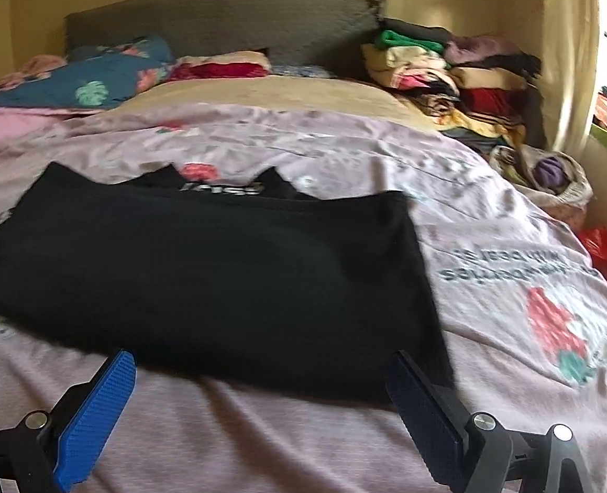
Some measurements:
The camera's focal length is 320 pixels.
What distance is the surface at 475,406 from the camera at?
6.3 in

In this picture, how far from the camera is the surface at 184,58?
59.0 in

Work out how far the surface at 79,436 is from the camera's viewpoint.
2.2 in

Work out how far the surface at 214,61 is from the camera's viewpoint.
58.8 in

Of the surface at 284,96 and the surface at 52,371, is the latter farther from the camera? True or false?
false

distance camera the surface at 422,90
53.9 in

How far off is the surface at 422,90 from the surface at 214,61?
42.9 in

